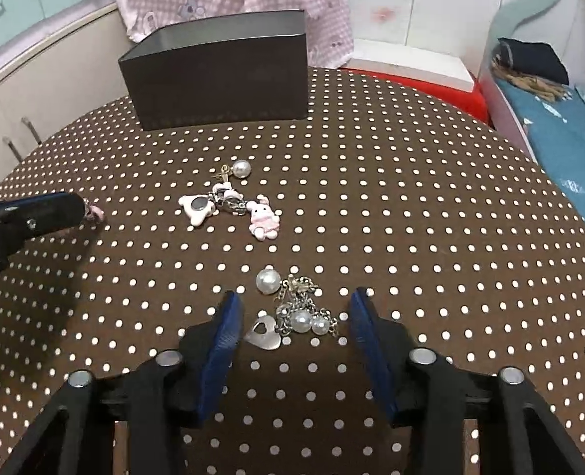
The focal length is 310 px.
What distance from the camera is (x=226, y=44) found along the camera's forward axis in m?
0.173

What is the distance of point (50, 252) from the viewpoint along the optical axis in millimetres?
159

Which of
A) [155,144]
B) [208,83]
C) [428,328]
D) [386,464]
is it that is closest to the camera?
[386,464]

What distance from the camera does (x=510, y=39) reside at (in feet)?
2.933

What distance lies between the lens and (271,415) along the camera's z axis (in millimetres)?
108

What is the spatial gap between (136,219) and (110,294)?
5.1 centimetres

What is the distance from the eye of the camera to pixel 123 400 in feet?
0.209

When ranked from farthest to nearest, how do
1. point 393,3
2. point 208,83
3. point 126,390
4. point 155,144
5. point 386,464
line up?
point 393,3 → point 155,144 → point 208,83 → point 386,464 → point 126,390

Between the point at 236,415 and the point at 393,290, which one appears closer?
the point at 236,415

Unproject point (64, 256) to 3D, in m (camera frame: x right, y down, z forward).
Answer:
(-0.145, 0.014, 0.157)

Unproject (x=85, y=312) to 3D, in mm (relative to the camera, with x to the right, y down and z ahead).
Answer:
(-111, 41, 135)

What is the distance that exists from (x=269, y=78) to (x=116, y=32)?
851 millimetres

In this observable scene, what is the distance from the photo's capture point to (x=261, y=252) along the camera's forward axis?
0.506 ft

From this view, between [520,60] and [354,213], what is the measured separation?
1.255 m

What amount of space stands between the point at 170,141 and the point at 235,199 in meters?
0.097

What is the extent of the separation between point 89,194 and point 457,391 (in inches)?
9.33

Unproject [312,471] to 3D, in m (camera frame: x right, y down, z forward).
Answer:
(0.007, 0.090, 0.093)

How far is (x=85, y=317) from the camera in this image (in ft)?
0.442

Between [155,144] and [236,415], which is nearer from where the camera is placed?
[236,415]

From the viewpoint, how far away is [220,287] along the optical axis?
0.143 metres

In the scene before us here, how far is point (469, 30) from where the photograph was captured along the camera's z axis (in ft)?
3.235

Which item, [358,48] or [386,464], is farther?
[358,48]

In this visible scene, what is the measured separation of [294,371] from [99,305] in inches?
4.15
